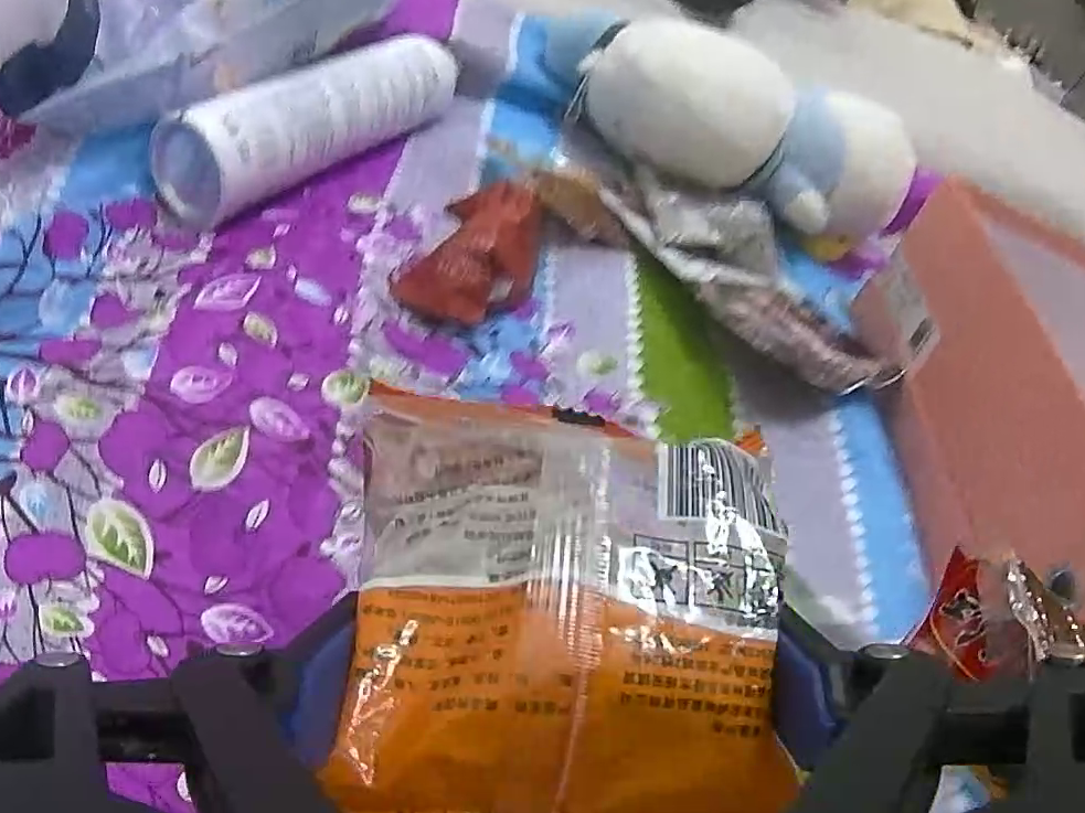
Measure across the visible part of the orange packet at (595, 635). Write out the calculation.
Real span ≈ 6.4 cm
Edge pixels: (357, 606), (775, 658)
Apparent span = √((775 − 357)² + (658 − 606)²) = 421 px
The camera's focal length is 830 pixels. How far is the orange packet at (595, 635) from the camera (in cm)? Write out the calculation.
Depth = focal length × real span / apparent span = 830 × 6.4 / 421 = 12.6 cm
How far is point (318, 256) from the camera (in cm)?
36.5
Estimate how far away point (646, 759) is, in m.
0.11
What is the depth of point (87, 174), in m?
0.33
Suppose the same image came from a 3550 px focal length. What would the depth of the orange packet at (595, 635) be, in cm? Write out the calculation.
Depth = focal length × real span / apparent span = 3550 × 6.4 / 421 = 54.0 cm
